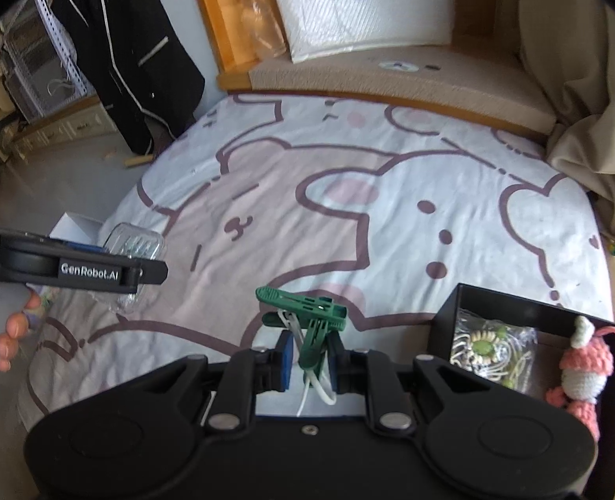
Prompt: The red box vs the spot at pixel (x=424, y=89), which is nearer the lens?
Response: not in view

Prompt: Does the photo show a black box? (yes/no)
Response: yes

Prompt: Is the spot at pixel (x=188, y=174) more distant from the camera than 96 cm? (yes/no)
Response: no

Prompt: Relative to the camera, is the spot at pixel (x=139, y=85) farther off than the spot at pixel (x=174, y=166)? (yes/no)
Response: yes

